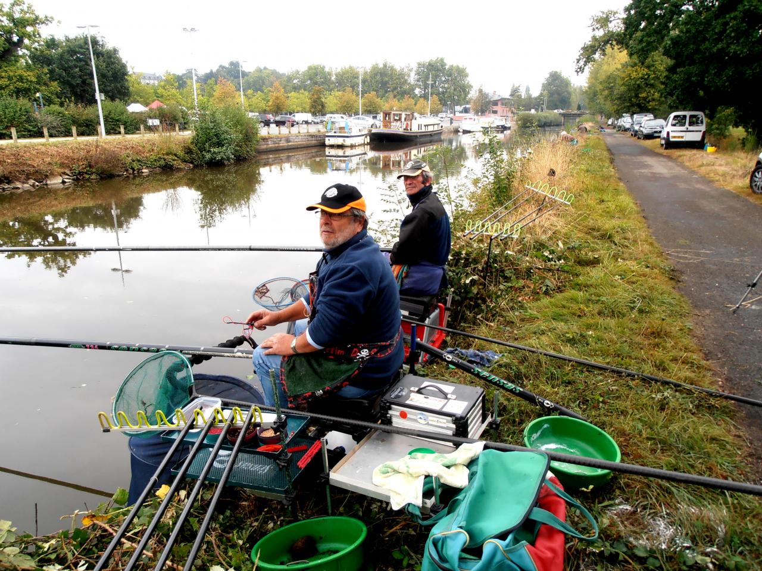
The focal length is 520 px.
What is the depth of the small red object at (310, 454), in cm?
265.0
